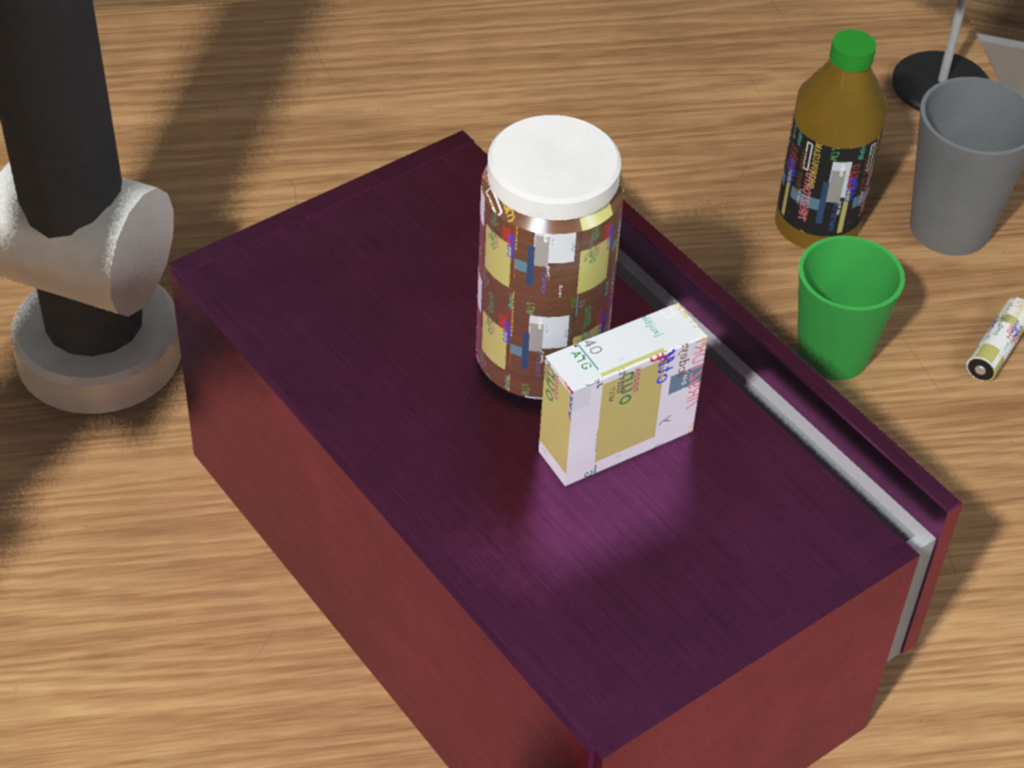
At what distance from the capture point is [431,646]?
41.76 inches

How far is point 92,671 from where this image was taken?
3.810ft

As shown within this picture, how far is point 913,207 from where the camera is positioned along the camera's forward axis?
142.8 centimetres

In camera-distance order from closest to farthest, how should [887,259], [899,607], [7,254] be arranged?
1. [899,607]
2. [7,254]
3. [887,259]

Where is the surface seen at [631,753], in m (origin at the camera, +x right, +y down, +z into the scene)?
(0.059, 0.181, 0.958)

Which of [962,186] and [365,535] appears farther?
[962,186]

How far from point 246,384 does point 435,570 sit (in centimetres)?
18.7

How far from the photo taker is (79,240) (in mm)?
1201

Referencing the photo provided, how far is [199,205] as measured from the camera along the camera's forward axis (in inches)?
56.54

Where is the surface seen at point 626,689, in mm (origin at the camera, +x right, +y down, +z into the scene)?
(57, 151, 968)

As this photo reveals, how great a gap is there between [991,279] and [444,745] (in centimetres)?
56.4

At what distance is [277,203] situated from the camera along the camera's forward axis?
1441mm

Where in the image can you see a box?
(621,393)

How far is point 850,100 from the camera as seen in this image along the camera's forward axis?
4.380 feet

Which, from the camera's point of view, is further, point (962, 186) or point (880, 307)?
point (962, 186)

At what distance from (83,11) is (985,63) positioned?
791mm

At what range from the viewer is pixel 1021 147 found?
1346 mm

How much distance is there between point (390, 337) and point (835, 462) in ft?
0.874

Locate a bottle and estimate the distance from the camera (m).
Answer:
(832, 145), 1.353 m
